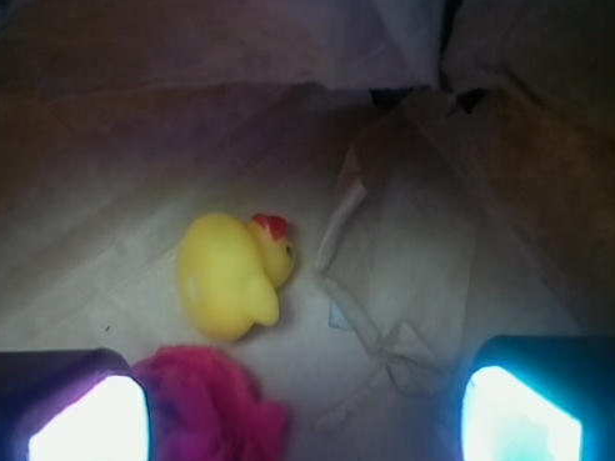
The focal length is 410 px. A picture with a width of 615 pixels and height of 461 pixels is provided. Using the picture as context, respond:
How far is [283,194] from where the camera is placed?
0.12 meters

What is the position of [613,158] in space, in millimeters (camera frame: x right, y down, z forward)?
(78, -19, 104)

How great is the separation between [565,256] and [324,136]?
7.9 cm

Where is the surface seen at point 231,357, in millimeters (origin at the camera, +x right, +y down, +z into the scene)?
(-21, 36, 114)

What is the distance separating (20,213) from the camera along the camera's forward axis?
10.7 cm

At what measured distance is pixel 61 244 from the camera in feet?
0.38

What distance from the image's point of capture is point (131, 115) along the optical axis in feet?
0.36

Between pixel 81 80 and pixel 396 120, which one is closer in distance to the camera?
pixel 81 80

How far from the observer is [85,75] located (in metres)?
0.08

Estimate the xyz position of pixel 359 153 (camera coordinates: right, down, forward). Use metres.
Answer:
(0.016, -0.024, 0.128)

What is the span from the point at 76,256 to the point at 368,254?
3.35 inches

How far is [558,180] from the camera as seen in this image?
113 mm

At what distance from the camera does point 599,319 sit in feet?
0.38

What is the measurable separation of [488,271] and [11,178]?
134mm

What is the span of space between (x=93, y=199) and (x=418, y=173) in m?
0.10

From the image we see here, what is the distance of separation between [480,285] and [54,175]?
0.407ft

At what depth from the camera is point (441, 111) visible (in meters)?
0.12

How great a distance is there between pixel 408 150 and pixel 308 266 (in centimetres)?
4.8

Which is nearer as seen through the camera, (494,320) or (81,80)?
(81,80)

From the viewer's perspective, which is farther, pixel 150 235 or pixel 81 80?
pixel 150 235

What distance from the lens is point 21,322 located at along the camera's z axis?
112 mm
